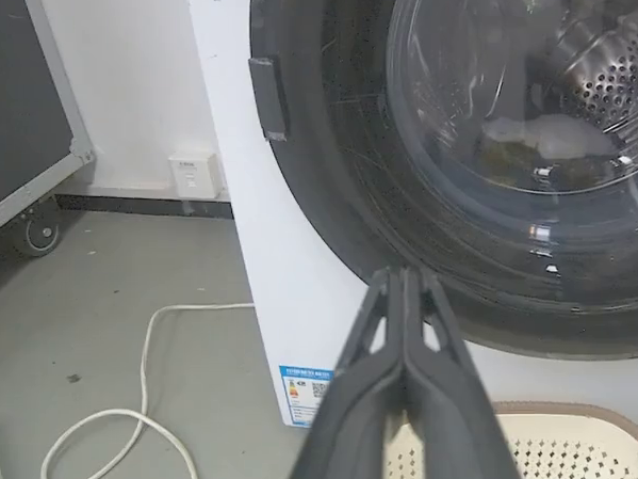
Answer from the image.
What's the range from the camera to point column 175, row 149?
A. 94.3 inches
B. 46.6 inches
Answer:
B
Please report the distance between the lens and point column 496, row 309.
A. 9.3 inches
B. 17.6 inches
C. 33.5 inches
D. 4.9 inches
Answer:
B
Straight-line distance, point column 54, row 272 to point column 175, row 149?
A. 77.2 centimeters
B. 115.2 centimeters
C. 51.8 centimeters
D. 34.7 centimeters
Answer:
D
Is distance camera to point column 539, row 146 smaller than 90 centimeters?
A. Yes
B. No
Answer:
A
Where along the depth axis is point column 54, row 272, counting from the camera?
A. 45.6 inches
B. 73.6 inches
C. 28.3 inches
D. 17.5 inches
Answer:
A
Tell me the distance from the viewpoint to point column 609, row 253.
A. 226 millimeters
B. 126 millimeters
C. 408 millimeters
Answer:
C
